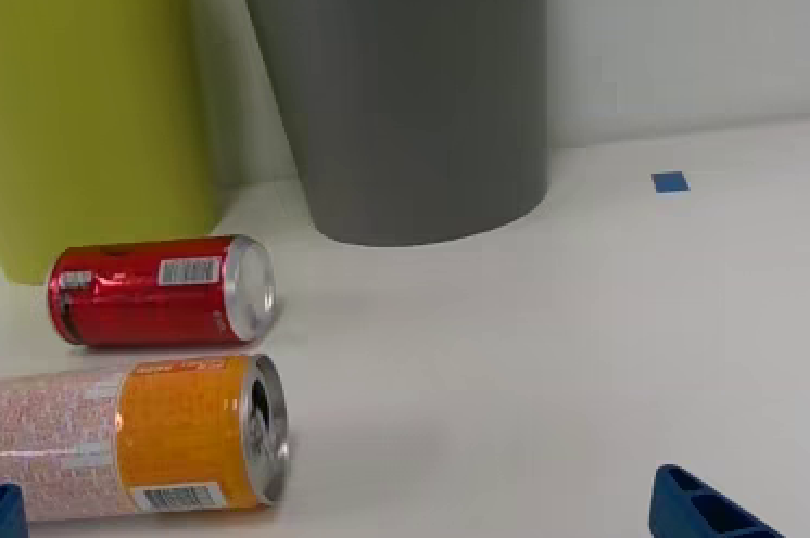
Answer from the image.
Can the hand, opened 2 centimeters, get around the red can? nope
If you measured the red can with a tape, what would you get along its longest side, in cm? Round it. ~11 centimeters
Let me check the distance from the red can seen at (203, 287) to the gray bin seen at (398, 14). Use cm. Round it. ~18 centimeters
